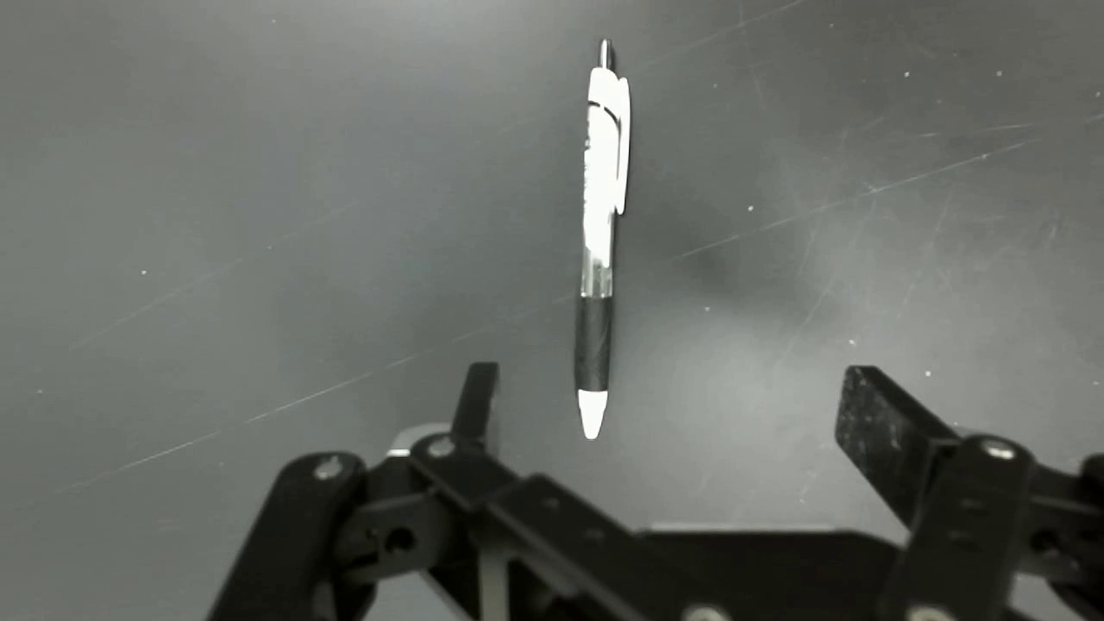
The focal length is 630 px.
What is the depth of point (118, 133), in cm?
23.6
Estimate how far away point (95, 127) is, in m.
0.237
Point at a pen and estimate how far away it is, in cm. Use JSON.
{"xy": [596, 232], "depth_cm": 22.4}
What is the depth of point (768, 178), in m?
0.220
